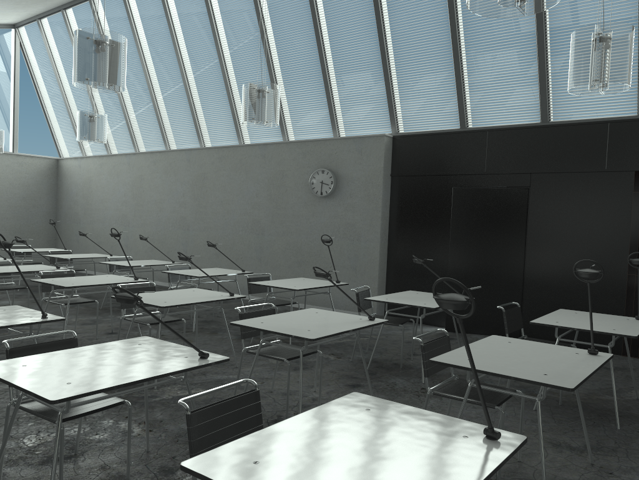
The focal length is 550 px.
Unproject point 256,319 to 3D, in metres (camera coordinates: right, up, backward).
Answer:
(-0.43, -0.54, -3.82)

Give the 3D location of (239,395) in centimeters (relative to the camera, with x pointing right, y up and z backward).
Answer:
(-31, -61, -217)

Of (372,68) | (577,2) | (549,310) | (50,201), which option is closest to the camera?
(577,2)

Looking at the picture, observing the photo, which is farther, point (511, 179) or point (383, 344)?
point (511, 179)

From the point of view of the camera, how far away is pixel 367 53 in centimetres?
746

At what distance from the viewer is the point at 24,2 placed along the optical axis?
1019 centimetres

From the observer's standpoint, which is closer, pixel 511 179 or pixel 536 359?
pixel 536 359

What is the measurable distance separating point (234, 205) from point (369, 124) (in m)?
2.74

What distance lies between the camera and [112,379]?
234cm

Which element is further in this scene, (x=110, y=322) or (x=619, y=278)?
(x=110, y=322)

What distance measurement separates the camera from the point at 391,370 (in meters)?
5.07

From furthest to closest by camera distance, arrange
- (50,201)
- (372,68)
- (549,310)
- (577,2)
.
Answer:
1. (50,201)
2. (372,68)
3. (549,310)
4. (577,2)

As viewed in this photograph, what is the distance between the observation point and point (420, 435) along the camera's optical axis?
1851mm

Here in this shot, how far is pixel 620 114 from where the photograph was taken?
19.6ft

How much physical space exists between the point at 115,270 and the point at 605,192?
6.23m

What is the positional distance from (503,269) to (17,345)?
5402mm

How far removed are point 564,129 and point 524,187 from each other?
0.77 metres

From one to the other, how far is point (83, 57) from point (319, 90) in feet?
15.3

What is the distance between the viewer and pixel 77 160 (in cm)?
1217

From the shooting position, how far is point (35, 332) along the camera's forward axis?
20.0 ft

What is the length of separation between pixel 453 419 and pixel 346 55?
648 centimetres

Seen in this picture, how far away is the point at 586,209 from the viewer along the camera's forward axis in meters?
6.15

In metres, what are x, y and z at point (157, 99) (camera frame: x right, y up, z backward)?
(-3.01, 2.62, -10.29)
